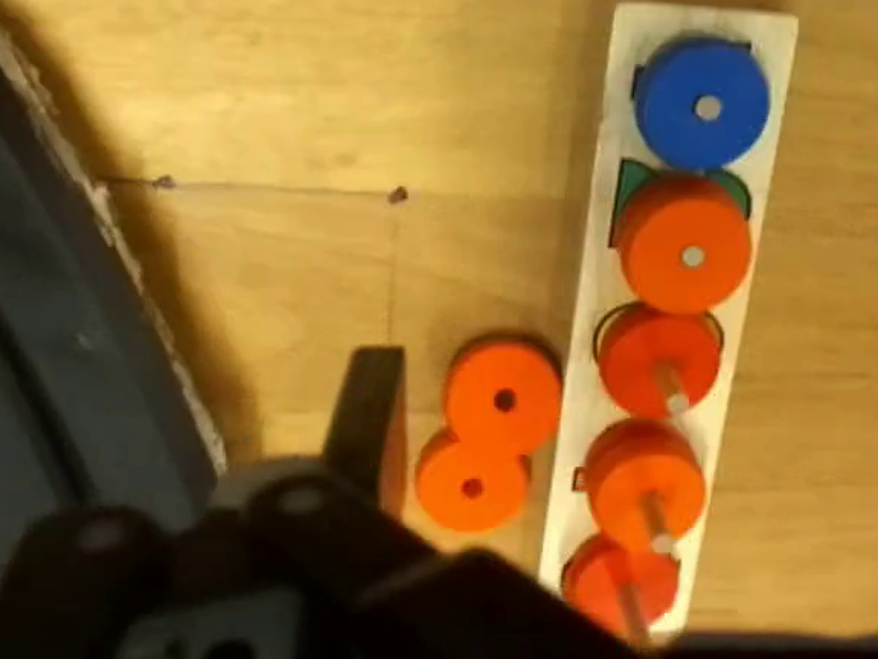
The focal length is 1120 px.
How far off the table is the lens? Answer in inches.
12.6

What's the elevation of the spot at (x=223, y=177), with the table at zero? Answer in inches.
0.0

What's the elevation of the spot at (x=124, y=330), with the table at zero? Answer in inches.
1.8

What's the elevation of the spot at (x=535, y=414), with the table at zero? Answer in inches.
0.6

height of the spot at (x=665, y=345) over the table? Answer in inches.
0.9

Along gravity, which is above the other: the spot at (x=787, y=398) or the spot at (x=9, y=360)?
spot at (x=9, y=360)

